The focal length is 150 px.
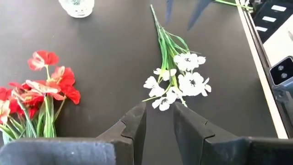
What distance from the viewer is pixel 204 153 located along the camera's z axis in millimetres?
62

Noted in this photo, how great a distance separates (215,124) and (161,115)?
0.083 metres

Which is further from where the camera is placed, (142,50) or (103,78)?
(142,50)

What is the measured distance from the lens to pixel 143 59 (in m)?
0.275

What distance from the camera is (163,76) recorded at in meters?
0.248

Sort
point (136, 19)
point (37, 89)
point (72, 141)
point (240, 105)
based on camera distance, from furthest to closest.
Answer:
point (136, 19) → point (240, 105) → point (37, 89) → point (72, 141)

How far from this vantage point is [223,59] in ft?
0.999

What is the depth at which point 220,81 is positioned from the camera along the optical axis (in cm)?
26.8

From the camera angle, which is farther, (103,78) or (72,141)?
(103,78)

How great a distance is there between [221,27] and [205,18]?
47 millimetres

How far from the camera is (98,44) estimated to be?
11.15 inches

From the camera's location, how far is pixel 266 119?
0.774 ft

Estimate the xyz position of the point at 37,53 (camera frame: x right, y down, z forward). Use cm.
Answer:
(-14.2, -3.9, 19.0)

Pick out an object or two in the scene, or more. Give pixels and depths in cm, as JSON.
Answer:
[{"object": "white blossoms", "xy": [181, 82], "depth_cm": 23.0}]

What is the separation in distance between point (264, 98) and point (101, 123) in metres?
0.276

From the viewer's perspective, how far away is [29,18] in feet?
0.990

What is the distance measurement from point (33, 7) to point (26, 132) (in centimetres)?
29.3

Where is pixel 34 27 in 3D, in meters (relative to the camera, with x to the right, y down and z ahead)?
(-0.223, -0.110, 0.289)
